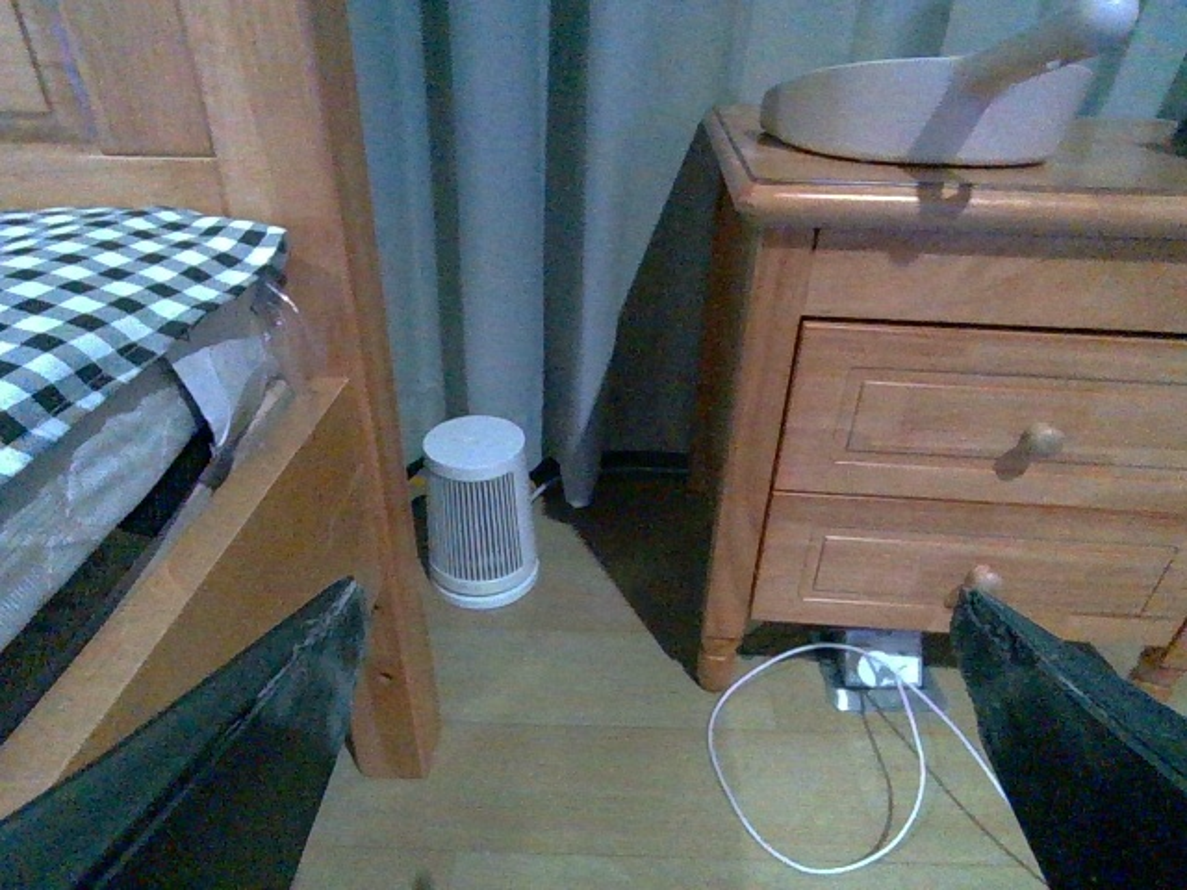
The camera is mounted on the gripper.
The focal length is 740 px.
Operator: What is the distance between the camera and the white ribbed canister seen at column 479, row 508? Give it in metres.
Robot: It's roughly 0.82m from the lens.
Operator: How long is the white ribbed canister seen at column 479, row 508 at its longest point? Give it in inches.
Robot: Approximately 9in.
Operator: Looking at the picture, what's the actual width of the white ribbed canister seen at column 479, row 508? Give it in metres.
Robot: Roughly 0.12m.
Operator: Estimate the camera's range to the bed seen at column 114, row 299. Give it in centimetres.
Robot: The bed seen at column 114, row 299 sits about 30cm away.
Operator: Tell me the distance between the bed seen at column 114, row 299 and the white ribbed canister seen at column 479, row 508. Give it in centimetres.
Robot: Somewhere around 54cm.
